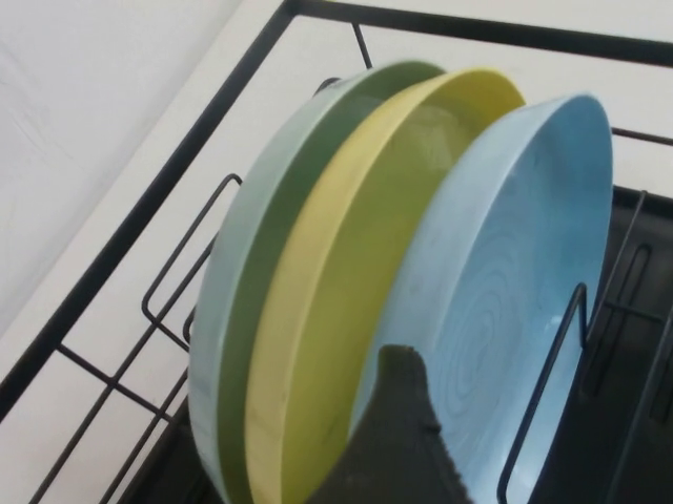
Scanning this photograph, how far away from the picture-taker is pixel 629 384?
28.9cm

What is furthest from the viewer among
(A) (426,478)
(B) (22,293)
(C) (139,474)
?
(B) (22,293)

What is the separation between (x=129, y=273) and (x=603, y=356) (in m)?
0.314

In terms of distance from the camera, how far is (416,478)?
0.224 ft

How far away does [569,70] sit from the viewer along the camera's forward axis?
410mm

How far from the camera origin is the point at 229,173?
474 millimetres

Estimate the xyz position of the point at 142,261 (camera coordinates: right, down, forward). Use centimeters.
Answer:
(-13.4, 0.1, 45.7)

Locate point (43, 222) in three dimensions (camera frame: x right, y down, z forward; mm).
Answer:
(-220, -30, 493)

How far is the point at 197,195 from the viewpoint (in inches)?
18.72

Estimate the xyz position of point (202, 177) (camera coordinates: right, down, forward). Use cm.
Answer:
(-9.7, -6.3, 48.3)

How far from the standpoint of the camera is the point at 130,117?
0.535 metres

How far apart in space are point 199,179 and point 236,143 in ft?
0.130

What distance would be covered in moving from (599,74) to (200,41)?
13.48 inches

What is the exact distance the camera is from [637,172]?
35.5cm

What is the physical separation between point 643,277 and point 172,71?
415 mm

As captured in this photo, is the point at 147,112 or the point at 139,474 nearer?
the point at 139,474

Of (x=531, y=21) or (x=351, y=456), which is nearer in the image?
(x=351, y=456)

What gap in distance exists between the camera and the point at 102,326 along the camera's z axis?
1.436 ft

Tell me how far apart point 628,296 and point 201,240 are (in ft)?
0.898

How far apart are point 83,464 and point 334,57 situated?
0.338 meters

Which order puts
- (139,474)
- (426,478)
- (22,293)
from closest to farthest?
1. (426,478)
2. (139,474)
3. (22,293)

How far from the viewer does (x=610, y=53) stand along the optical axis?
403 millimetres

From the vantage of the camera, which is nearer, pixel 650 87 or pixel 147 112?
pixel 650 87
